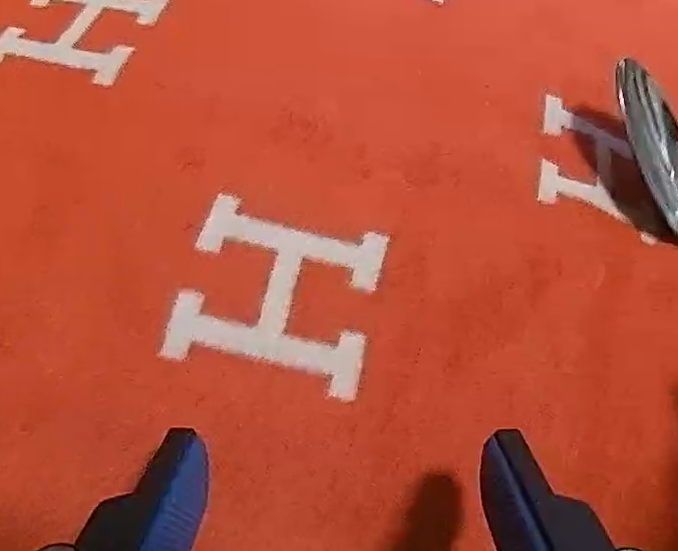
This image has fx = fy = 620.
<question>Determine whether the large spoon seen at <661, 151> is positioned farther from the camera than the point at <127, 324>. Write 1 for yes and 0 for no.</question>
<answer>1</answer>
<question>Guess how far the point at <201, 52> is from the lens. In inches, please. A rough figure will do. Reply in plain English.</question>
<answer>The point at <201, 52> is at a depth of 7 inches.</answer>
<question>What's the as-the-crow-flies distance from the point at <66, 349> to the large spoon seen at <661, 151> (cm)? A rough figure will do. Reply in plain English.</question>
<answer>Straight-line distance, the point at <66, 349> to the large spoon seen at <661, 151>: 18 centimetres.</answer>
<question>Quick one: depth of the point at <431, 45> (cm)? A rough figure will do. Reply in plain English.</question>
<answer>Measured from the camera, the point at <431, 45> is 20 centimetres away.</answer>
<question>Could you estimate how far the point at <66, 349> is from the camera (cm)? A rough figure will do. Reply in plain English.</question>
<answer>The point at <66, 349> sits 13 centimetres from the camera.</answer>
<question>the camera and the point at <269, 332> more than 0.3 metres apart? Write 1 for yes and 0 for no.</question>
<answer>0</answer>
